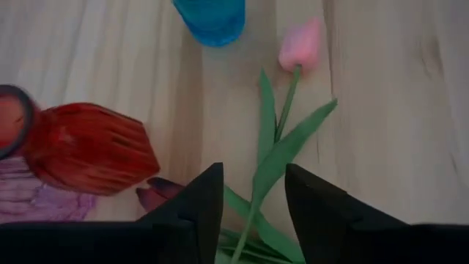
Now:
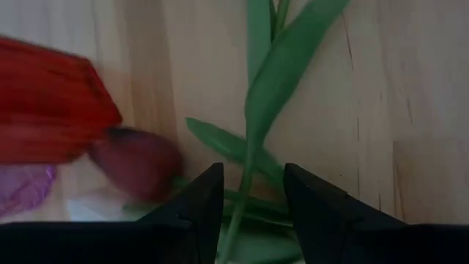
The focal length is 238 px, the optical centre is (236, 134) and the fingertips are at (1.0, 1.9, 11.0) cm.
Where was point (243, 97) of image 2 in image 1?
[251, 176]
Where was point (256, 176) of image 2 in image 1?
[253, 227]
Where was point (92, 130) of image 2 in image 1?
[136, 176]
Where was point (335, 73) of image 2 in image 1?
[309, 167]
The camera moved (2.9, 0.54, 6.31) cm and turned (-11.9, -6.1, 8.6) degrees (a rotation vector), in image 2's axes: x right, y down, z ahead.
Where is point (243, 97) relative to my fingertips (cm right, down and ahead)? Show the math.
Same point in image 1: (251, 176)
Lens distortion: small
Without the rotation = (251, 176) rotated by (11.9, 6.1, -8.6) degrees = (279, 122)
Disparity in x = 279 - 243 = 36 px
Pixels from centre = 279 - 236 = 43 px
Depth = (focal length × move right - pixels from centre × move ahead) / disparity = (238 × 2.9 - 43 × 6.31) / 36 = (690.2 - 271.33) / 36 = 418.87 / 36 = 11.6 cm
Right of the camera = (x - centre x) × depth / focal length = (243 - 236) × 11.6 / 238 = 0.3 cm
Down from the camera = (y - centre y) × depth / focal length = (97 - 134) × 11.6 / 238 = -1.8 cm
Offset = (right, down, depth) - fingertips = (0.3, -1.8, 11.6) - (1.0, 1.9, 11.0) = (-0.7, -3.7, 0.6) cm
Between the fingers? no
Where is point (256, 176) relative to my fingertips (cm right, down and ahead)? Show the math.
Same point in image 1: (253, 227)
Lens distortion: small
Without the rotation = (253, 227) rotated by (11.9, 6.1, -8.6) degrees = (287, 169)
Disparity in x = 287 - 256 = 31 px
Pixels from centre = 287 - 236 = 51 px
Depth = (focal length × move right - pixels from centre × move ahead) / disparity = (238 × 2.9 - 51 × 6.31) / 31 = (690.2 - 321.81) / 31 = 368.39 / 31 = 11.9 cm
Right of the camera = (x - centre x) × depth / focal length = (256 - 236) × 11.9 / 238 = 1.0 cm
Down from the camera = (y - centre y) × depth / focal length = (176 - 134) × 11.9 / 238 = 2.1 cm
Offset = (right, down, depth) - fingertips = (1.0, 2.1, 11.9) - (1.0, 1.9, 11.0) = (0.0, 0.2, 0.9) cm
Between the fingers? maybe
